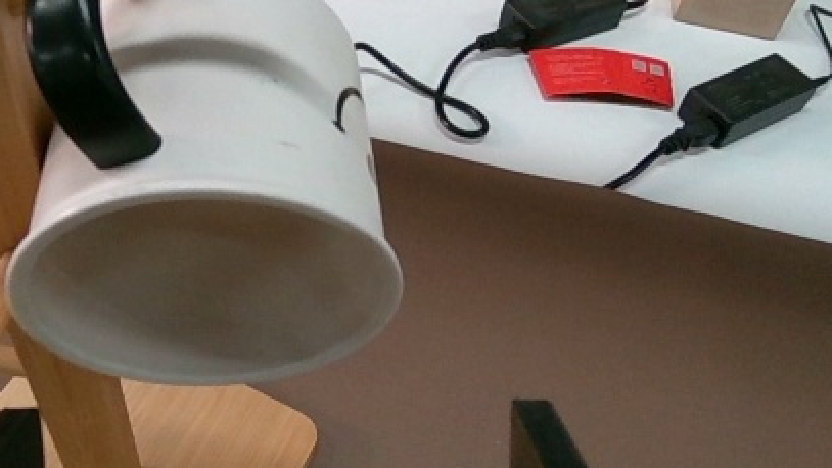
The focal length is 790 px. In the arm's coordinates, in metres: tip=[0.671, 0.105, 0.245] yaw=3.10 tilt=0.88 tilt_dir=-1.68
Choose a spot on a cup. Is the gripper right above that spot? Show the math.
Cup: pixel (223, 174)
Going straight down, the gripper lands: below the picture
Gap right in the picture: about -0.014 m
Gap up in the picture: about 0.038 m
Picture right, in the arm's axes = (cos(yaw), sin(yaw)) = (cos(3.10), sin(3.10)) = (-0.999, 0.042)
Picture up, in the arm's axes = (-sin(yaw), cos(yaw)) = (-0.042, -0.999)
Move = gap right * picture right + gap up * picture up = -0.014 * (-0.999, 0.042) + 0.038 * (-0.042, -0.999) = (0.012, -0.039) m
Target = tip + move = (0.671, 0.105) + (0.012, -0.039) = (0.683, 0.066) m
Length of the move = sqrt(0.012^2 + (-0.039)^2) = 0.041 m
Lined up (within 0.02 m)? 0.041 >= 0.02, so no
